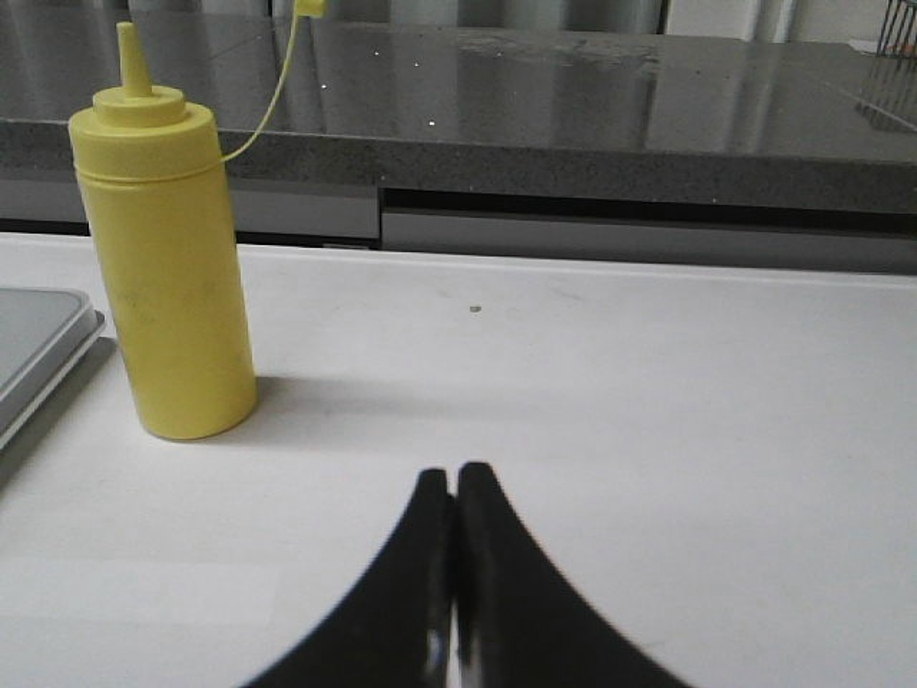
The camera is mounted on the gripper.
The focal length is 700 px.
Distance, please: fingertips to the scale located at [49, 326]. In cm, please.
36.6 cm
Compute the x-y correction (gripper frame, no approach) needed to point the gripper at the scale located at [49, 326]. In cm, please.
left 23.2 cm and down 6.8 cm
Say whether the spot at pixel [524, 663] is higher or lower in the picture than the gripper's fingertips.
lower
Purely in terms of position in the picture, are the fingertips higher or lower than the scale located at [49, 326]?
lower
